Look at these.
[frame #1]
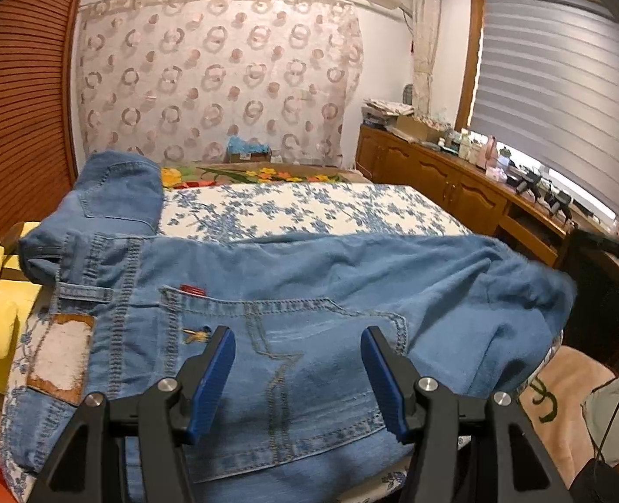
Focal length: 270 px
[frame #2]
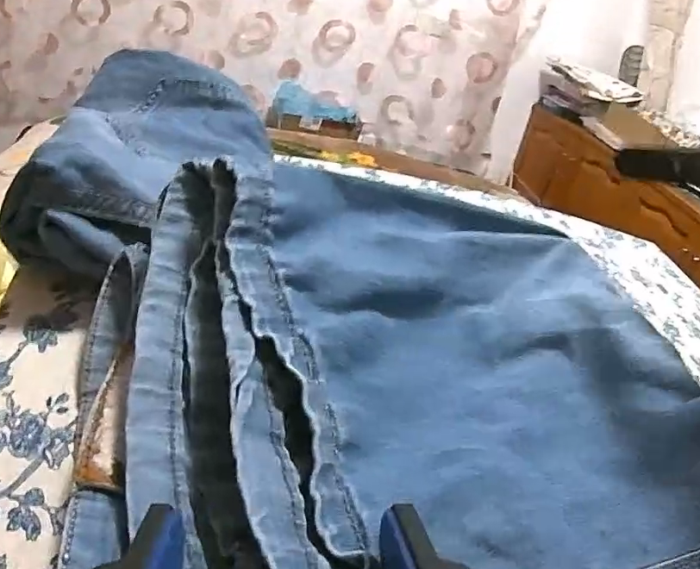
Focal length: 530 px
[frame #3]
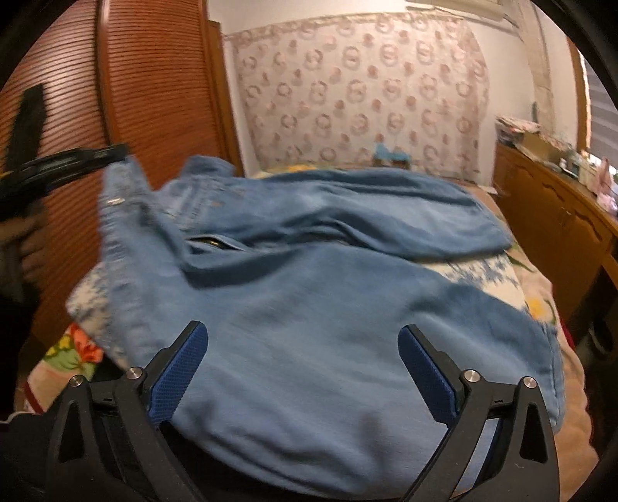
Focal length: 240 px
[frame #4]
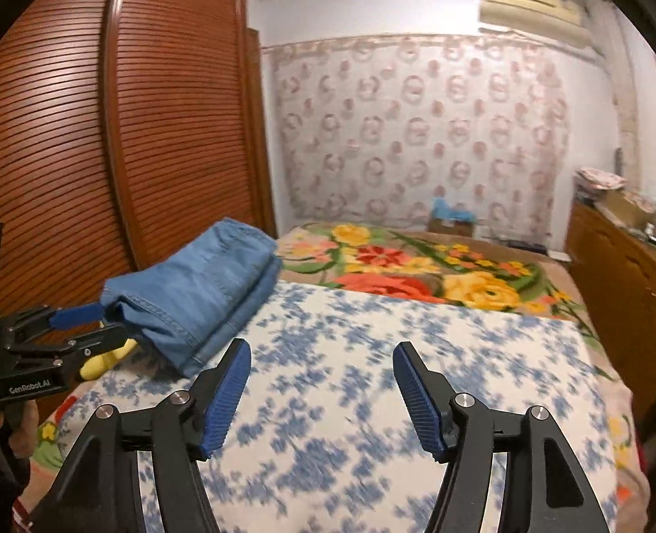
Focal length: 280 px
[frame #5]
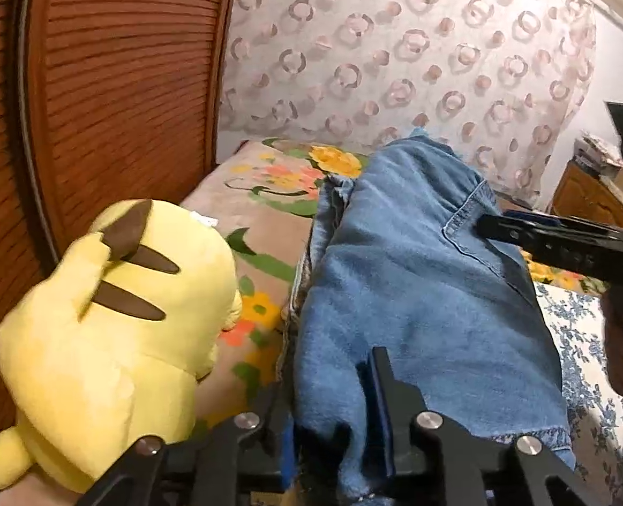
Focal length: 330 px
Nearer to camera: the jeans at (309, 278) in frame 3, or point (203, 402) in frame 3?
Point (203, 402) in frame 3.
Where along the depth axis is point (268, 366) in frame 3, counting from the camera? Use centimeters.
Approximately 16.8 cm.
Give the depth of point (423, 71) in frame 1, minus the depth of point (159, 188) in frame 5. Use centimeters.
90.0 cm.
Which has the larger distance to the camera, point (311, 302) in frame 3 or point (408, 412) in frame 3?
Point (311, 302) in frame 3.
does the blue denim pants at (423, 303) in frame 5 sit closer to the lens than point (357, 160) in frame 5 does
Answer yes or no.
Yes.
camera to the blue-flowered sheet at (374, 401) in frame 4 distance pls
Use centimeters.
Approximately 26.5 cm.
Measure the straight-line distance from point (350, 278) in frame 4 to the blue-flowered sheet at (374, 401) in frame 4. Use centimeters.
Approximately 77.1 cm.
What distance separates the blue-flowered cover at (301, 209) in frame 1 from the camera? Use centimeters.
Approximately 40.2 cm.
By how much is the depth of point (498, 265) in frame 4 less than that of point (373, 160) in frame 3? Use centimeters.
77.5 cm.
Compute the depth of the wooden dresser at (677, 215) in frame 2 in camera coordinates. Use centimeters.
Approximately 149.0 cm.
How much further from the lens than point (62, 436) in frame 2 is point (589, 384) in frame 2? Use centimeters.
Approximately 5.4 cm.
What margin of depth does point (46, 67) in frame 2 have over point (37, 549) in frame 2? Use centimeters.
Approximately 157.8 cm.
